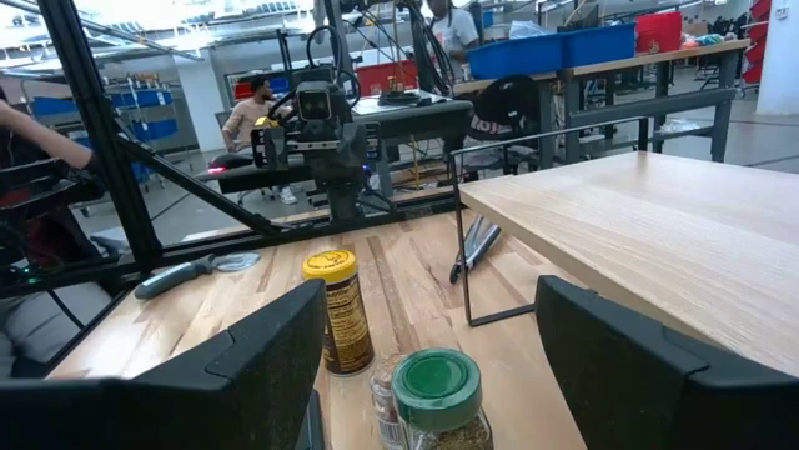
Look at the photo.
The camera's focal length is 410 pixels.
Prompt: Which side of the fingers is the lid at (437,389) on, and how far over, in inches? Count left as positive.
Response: -0.3

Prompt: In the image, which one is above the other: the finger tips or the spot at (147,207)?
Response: the spot at (147,207)

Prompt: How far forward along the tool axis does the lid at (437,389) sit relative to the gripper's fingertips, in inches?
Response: 2.3

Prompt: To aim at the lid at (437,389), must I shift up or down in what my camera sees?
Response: down

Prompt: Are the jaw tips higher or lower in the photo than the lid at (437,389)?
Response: higher

